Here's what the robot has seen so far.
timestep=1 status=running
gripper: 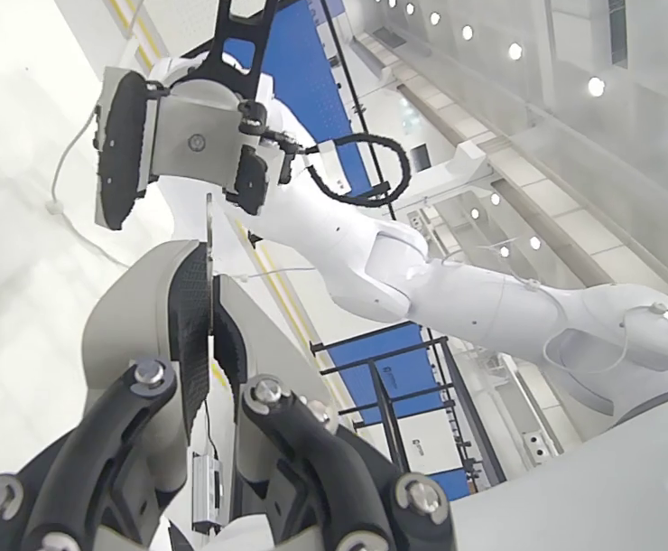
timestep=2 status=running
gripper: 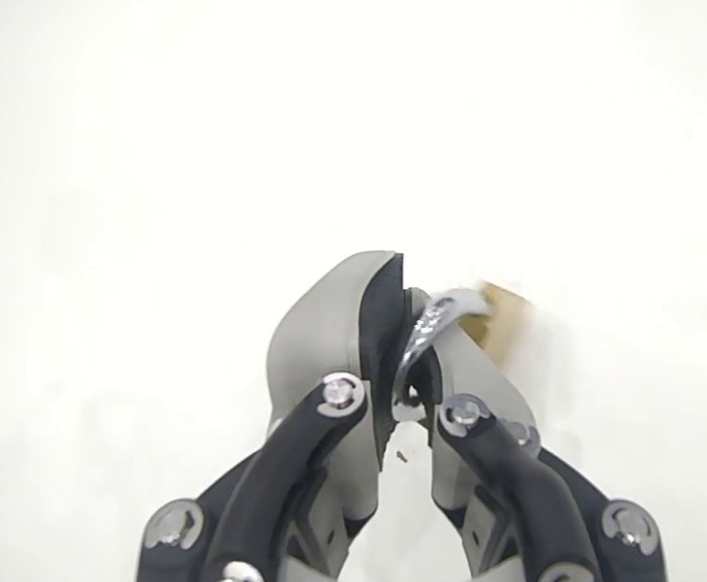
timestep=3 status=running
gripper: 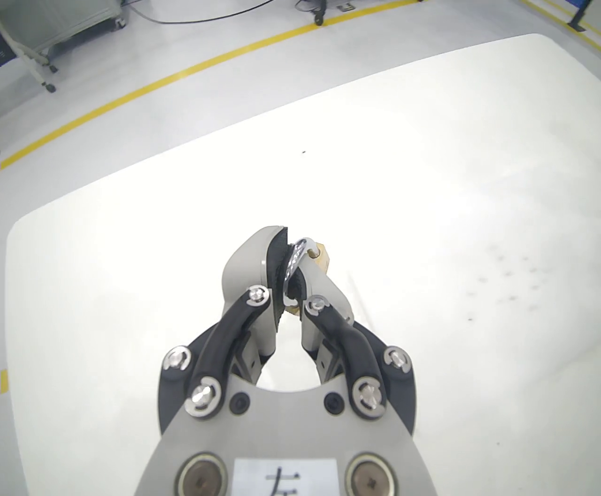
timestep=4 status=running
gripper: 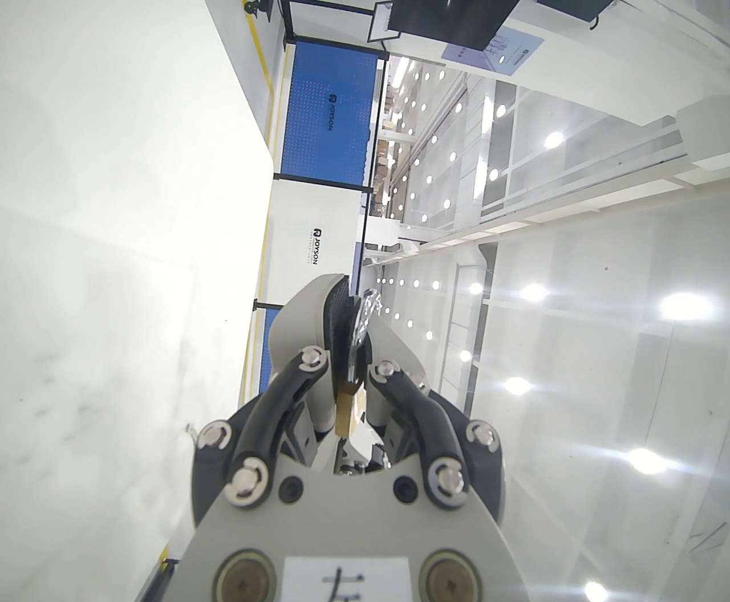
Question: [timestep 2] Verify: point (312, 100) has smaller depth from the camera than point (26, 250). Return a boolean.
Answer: true

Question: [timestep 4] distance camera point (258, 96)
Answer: About 2.16 m from the camera.

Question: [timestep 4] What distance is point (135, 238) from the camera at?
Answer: About 0.20 m.

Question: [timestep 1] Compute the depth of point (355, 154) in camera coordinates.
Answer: I'd say 3.24 m.

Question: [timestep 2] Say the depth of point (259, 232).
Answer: Around 0.46 m.

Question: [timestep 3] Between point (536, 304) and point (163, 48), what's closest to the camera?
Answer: Point (536, 304) is closer.

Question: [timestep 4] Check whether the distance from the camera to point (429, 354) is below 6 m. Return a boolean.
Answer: false

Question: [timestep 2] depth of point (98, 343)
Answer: The camera is 0.50 m from point (98, 343).

